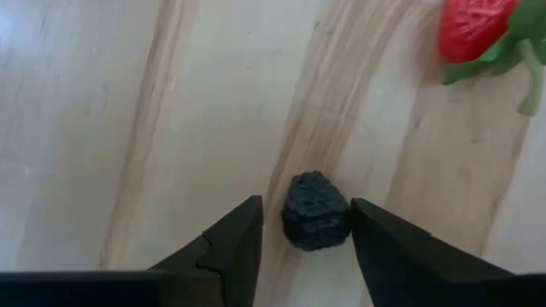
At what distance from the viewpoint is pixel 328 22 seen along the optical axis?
0.110m

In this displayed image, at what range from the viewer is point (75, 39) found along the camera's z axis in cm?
11.2

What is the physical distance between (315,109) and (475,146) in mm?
61

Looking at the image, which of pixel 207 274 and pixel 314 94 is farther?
pixel 314 94

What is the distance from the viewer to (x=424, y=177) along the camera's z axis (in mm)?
111

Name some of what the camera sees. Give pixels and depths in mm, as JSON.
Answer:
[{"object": "small black berry", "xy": [315, 210], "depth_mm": 94}, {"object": "tabletop", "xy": [91, 126], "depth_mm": 113}]

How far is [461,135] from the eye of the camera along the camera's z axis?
0.110 m

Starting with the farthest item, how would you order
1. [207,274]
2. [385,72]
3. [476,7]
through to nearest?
1. [385,72]
2. [476,7]
3. [207,274]

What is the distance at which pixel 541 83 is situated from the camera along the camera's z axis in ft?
0.354

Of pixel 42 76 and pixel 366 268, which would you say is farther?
pixel 42 76

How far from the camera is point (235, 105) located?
0.112m

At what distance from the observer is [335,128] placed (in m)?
0.111

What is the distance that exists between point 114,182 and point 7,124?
4.5 centimetres

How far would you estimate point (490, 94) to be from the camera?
0.109 metres

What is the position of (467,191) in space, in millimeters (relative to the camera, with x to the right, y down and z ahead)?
(73, 14, 111)

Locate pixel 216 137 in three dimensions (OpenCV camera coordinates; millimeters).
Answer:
(-21, -6, 112)

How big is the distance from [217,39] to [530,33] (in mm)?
99

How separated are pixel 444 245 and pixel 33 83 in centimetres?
14.4
